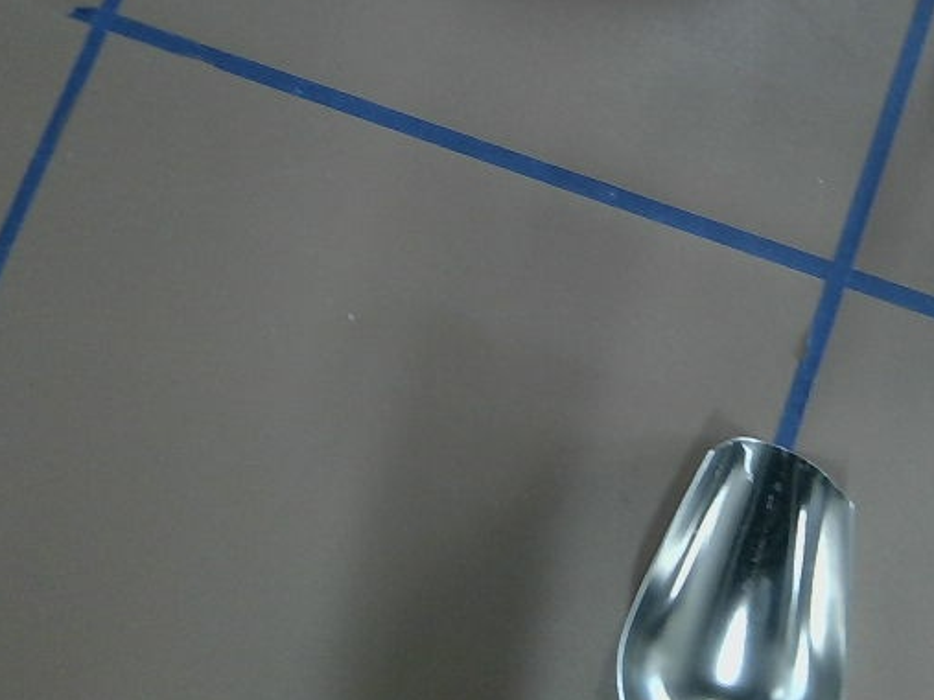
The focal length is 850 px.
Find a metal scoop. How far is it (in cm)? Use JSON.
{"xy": [734, 638], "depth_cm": 37.2}
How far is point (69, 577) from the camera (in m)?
0.410
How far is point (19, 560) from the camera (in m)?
0.411
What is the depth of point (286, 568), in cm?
40.8
